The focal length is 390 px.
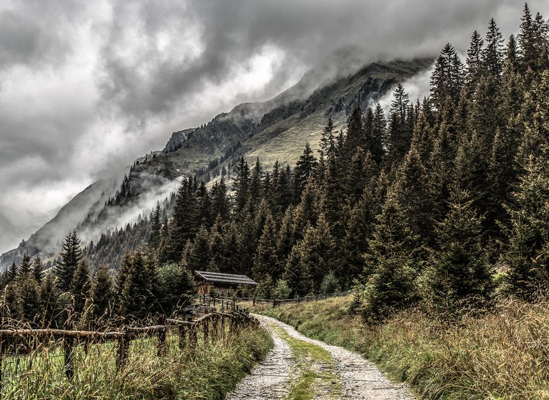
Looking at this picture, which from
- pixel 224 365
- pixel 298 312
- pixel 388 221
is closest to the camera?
pixel 224 365

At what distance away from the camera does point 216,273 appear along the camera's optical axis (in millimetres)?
69487

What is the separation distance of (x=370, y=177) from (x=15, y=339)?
73.9m

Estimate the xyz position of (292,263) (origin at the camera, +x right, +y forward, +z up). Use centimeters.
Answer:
(279, 6051, -990)

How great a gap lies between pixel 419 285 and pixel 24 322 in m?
18.0

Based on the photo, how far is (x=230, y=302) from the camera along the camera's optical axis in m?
50.3

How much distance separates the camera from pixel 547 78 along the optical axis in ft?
120

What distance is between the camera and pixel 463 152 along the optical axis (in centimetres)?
5316

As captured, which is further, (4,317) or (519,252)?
(519,252)

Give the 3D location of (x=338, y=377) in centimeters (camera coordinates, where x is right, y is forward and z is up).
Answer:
(189, 1159, -530)

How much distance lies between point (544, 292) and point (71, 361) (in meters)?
12.7

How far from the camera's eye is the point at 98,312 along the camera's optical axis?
44.2 m

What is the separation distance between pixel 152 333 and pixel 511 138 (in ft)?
202

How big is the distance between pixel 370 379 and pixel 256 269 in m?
61.8

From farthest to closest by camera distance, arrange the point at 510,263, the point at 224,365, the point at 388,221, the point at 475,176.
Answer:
the point at 475,176 > the point at 388,221 > the point at 510,263 > the point at 224,365

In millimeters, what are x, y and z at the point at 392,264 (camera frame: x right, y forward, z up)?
(6277, 21066, -3478)

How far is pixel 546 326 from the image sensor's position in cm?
690

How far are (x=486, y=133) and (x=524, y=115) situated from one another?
33.2 feet

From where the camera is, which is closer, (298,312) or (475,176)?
(298,312)

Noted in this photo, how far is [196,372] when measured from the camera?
27.4 ft

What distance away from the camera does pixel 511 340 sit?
731cm

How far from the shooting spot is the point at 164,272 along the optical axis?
48.3 metres
